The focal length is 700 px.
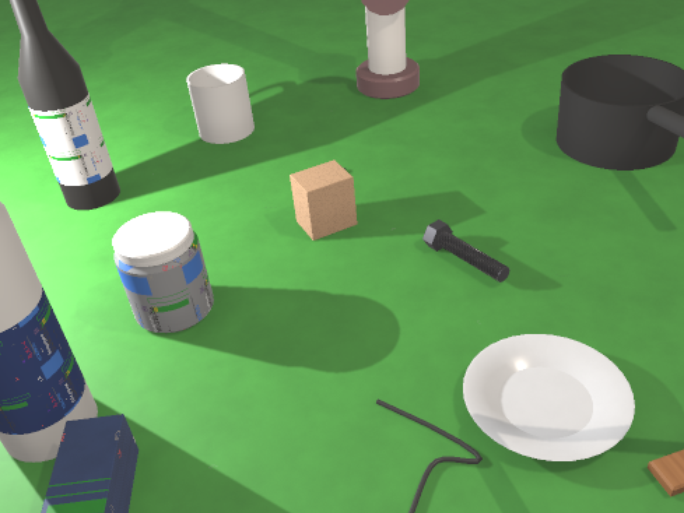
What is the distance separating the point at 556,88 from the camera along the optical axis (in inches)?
45.82

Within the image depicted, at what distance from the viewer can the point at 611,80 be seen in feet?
3.421

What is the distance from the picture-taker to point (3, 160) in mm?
1122

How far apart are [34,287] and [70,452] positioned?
0.461 feet

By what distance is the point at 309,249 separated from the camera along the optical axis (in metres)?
0.868

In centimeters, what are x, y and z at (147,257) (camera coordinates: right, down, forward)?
(-19.4, 0.2, 70.2)

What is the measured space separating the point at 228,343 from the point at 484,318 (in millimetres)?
274

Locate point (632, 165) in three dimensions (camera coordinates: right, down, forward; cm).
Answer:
(39.3, -12.2, 94.5)

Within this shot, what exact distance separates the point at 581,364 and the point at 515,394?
73mm

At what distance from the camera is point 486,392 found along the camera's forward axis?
2.139 feet

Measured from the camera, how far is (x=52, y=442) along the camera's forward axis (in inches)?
25.02

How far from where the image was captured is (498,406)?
64.5 cm

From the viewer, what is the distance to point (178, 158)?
107.9 centimetres

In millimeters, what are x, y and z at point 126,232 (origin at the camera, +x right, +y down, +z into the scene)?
(-225, -24, 737)

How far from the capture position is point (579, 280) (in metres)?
0.781
